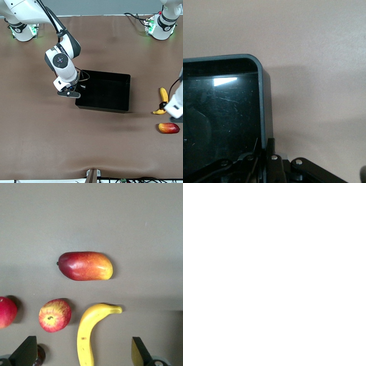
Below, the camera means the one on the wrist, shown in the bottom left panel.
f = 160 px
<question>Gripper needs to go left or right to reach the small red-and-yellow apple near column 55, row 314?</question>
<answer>Left.</answer>
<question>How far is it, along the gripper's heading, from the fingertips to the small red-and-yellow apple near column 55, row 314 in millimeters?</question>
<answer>181 mm.</answer>
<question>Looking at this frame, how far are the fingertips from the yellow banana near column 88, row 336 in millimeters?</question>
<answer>214 mm.</answer>
